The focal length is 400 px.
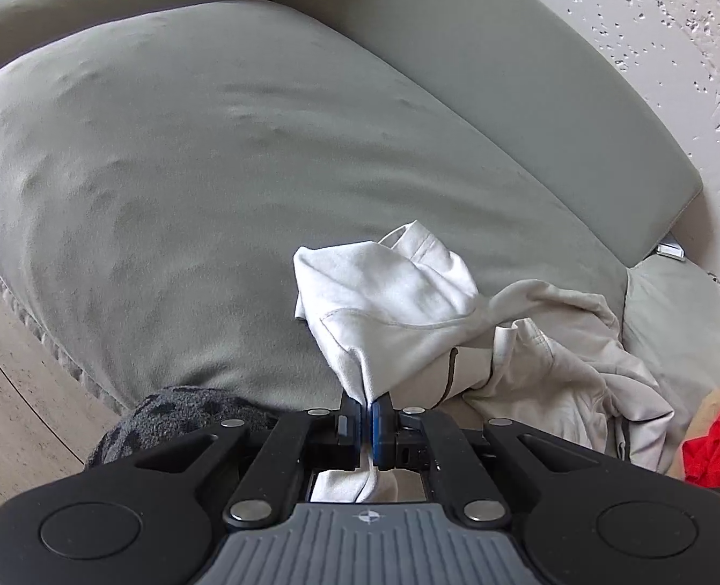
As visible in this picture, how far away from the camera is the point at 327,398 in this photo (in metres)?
0.217

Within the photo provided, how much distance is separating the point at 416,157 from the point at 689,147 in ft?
2.200

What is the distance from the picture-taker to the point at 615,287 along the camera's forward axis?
0.532 m

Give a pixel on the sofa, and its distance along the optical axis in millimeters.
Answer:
[205, 137], 284 millimeters

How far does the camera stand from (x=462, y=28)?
1.804 ft

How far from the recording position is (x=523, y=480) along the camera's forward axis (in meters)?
0.066

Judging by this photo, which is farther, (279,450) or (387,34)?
(387,34)

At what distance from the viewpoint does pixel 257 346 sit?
8.35 inches

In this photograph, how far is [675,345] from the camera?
45.3cm

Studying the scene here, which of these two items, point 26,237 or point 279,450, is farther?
point 26,237

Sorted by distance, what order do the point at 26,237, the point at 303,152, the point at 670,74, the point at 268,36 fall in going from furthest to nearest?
1. the point at 670,74
2. the point at 268,36
3. the point at 303,152
4. the point at 26,237

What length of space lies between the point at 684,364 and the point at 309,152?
0.572 metres

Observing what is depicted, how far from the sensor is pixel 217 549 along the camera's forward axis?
0.048 m

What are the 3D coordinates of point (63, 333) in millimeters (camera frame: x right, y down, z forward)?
(-179, 25, 190)

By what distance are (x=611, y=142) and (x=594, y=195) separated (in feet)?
0.344

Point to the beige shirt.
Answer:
[419, 308]

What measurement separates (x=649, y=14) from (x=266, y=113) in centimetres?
74.2

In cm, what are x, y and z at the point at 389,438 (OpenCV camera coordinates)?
(0.8, 3.8, 9.7)

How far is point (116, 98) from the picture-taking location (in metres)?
0.256
